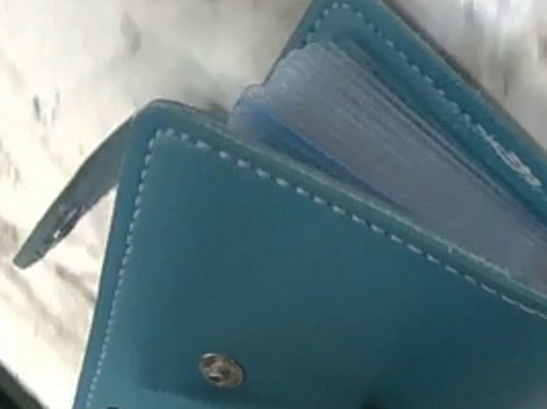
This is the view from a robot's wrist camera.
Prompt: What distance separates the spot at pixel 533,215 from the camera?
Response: 5.1 inches

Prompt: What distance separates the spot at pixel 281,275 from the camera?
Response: 4.9 inches

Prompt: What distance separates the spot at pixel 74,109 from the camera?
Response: 8.2 inches

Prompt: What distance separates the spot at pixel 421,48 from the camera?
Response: 5.2 inches

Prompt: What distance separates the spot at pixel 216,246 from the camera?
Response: 4.9 inches

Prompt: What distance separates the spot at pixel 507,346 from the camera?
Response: 4.7 inches

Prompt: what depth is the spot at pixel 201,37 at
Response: 6.8 inches

